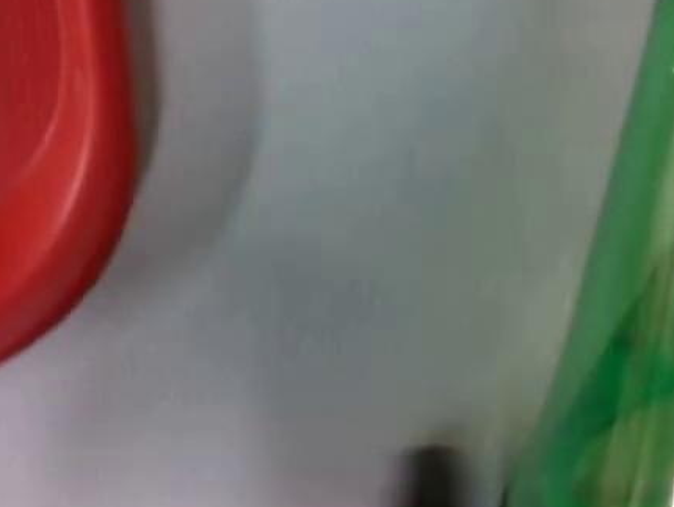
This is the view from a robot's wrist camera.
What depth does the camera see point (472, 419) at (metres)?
Approx. 0.118 metres.

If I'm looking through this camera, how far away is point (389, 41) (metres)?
Approx. 0.110 metres.

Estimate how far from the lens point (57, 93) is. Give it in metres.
Approx. 0.107 metres.

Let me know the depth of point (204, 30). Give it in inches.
Approx. 4.4 inches.

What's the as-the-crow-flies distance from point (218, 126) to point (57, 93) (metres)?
Approx. 0.018 metres.

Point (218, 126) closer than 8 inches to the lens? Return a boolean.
True

